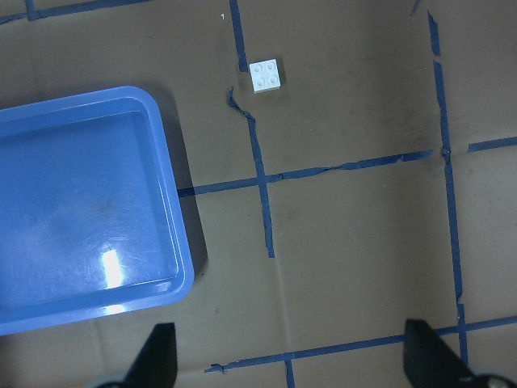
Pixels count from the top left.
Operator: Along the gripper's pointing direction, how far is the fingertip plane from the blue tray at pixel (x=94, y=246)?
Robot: Still 31.3 cm.
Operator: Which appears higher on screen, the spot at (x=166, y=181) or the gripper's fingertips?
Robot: In the photo, the spot at (x=166, y=181) appears higher than the gripper's fingertips.
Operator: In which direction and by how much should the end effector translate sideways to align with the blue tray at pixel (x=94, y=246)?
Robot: Estimate: 22.4 cm to the left.
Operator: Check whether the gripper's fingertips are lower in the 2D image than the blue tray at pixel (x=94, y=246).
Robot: Yes.
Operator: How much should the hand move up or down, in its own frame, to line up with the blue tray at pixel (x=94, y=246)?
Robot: The gripper should go 4.3 cm down.
